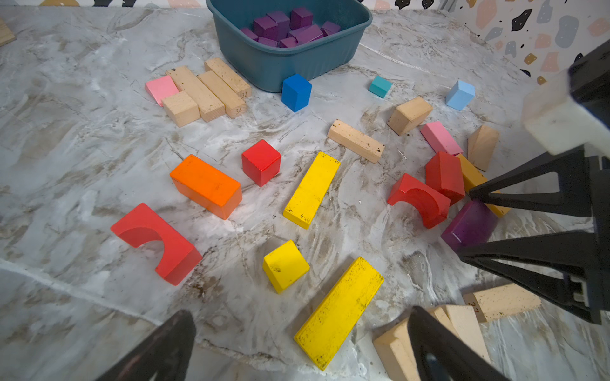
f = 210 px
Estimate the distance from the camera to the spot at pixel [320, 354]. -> Looks like 15.7 cm.
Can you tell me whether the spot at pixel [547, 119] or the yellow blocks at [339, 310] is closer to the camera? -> The spot at pixel [547, 119], I think.
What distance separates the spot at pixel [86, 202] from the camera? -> I'd estimate 19.2 cm.
